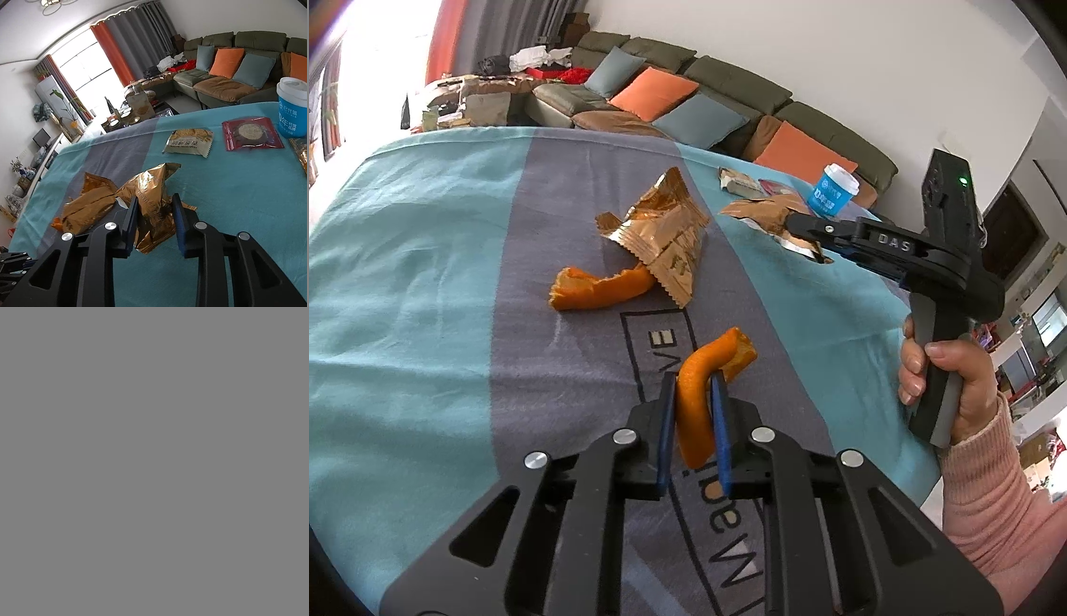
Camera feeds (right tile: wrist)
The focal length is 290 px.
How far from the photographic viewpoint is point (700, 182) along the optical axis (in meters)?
0.28

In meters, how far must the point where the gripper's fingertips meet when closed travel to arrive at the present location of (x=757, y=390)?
0.04

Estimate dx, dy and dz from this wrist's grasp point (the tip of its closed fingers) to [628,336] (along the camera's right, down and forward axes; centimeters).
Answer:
(-3.1, -1.9, 1.0)

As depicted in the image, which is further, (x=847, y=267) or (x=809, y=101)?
(x=809, y=101)

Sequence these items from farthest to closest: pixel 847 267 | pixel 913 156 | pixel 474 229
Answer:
pixel 913 156 > pixel 847 267 > pixel 474 229

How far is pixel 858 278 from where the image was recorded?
0.985 feet

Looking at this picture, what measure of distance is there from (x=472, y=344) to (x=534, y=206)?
103mm

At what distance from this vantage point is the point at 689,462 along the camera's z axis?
102 millimetres

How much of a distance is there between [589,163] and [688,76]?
181.4cm

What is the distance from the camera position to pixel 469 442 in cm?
7.4

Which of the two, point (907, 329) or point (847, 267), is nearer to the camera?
point (907, 329)

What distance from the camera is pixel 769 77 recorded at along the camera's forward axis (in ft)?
4.45

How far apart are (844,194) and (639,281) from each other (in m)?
0.37

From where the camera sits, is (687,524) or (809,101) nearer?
(687,524)

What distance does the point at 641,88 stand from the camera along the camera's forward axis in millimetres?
1409

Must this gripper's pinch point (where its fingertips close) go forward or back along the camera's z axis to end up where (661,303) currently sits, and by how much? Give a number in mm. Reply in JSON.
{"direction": "forward", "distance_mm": 33}

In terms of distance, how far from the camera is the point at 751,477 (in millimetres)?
65

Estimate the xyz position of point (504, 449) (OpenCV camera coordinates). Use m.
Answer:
(-0.068, 0.053, 0.080)

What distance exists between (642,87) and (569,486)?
6.408ft

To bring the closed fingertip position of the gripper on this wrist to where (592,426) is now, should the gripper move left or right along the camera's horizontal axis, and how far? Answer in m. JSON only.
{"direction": "left", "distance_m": 0.038}

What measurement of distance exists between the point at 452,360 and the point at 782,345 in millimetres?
182

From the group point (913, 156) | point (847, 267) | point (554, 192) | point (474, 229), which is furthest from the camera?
point (913, 156)

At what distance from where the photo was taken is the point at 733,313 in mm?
179

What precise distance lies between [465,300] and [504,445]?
0.07 m

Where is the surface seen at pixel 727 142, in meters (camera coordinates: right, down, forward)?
(0.187, -0.865, 1.362)

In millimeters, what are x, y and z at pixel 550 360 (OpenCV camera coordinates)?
(-60, 24, 112)

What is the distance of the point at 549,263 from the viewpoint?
143 millimetres
